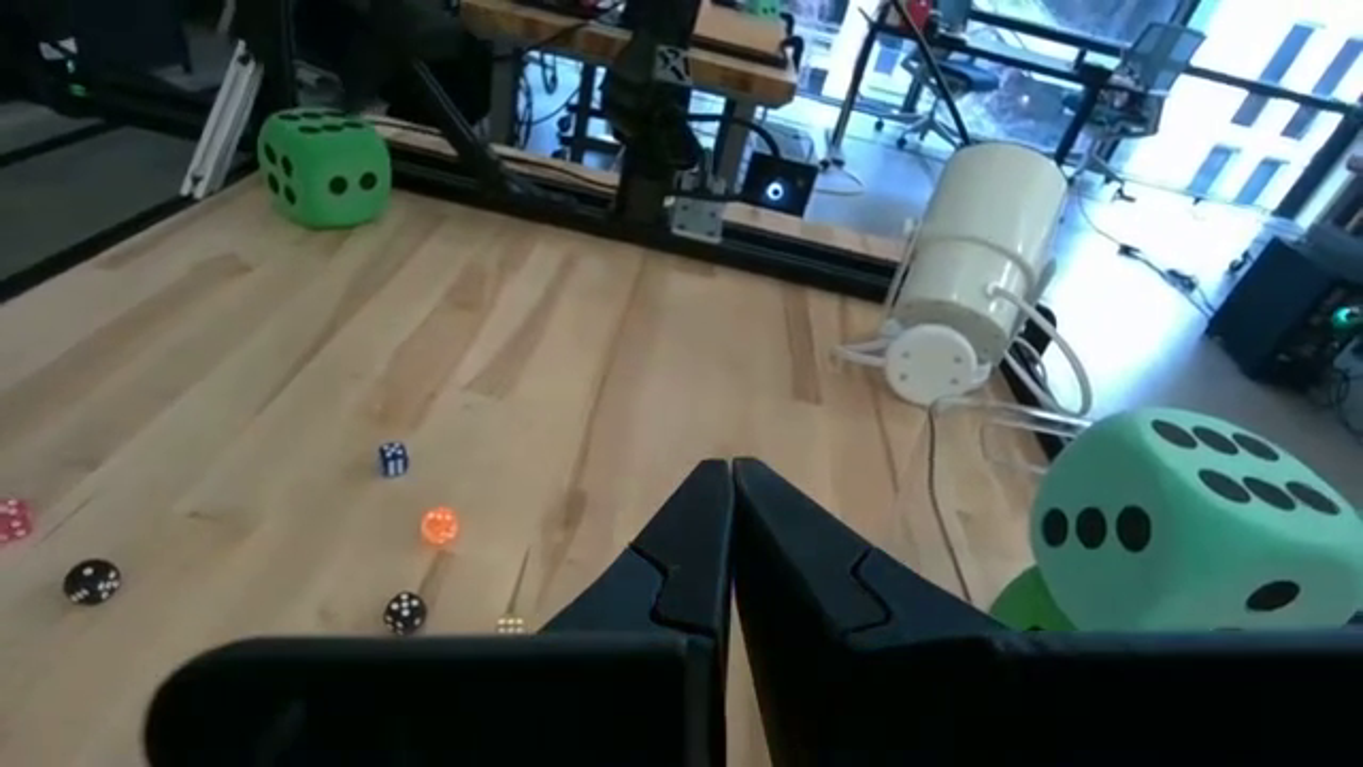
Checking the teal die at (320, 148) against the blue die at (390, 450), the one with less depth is the blue die.
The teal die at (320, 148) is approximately 10.4 centimetres in width.
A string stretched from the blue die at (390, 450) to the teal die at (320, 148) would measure 30.5 centimetres.
